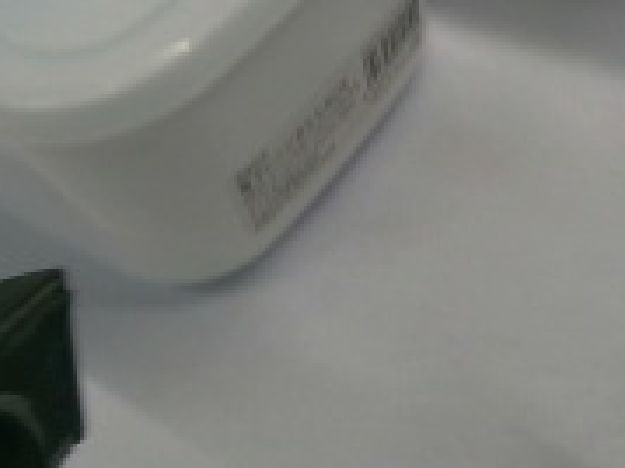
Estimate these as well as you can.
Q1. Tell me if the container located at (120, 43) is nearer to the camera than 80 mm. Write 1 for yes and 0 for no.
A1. 0

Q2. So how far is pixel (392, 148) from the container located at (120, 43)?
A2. 82 mm

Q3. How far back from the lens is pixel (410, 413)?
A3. 146 mm

